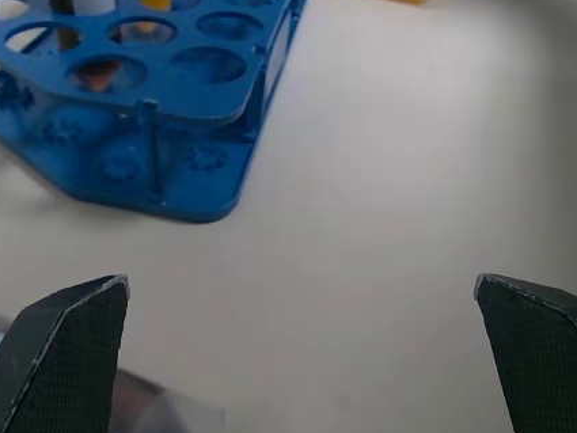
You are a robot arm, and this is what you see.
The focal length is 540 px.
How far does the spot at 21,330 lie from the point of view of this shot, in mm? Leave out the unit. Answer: 69
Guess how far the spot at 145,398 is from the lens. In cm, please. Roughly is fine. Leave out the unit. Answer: 13
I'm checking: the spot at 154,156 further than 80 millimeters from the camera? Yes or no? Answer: yes
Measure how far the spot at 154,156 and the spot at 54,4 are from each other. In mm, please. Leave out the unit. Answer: 85
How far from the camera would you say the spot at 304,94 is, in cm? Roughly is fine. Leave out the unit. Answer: 28
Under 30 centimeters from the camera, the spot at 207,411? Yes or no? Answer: yes
